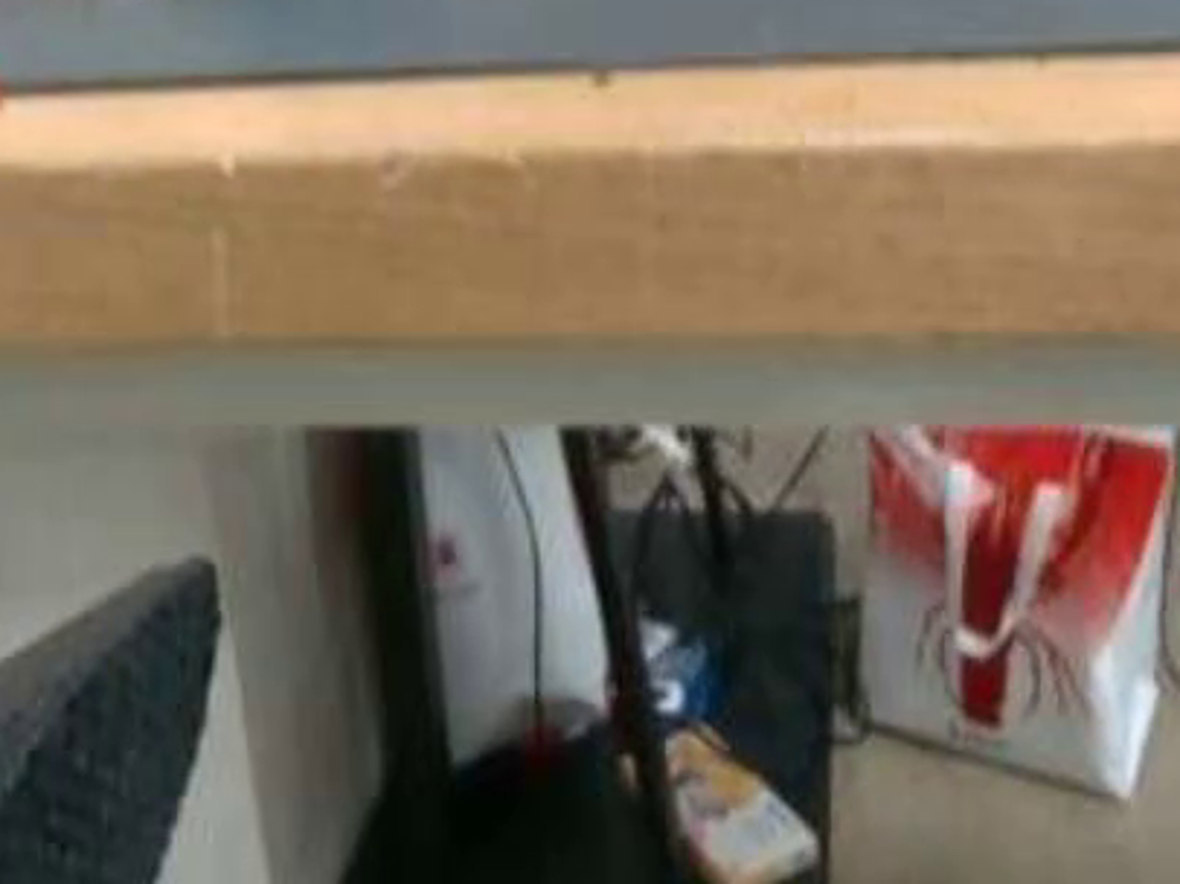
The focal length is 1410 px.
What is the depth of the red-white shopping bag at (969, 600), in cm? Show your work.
Physical size ≈ 27.7 cm
Edge pixels: (864, 592), (1159, 616)
Apparent size = √((1159 − 864)² + (616 − 592)²) = 296 px
Depth = focal length × physical size ÷ apparent size = 1410 × 27.7 ÷ 296 = 131.9 cm
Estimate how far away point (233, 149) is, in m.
0.18
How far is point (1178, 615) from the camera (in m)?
1.60
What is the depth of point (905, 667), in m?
1.39
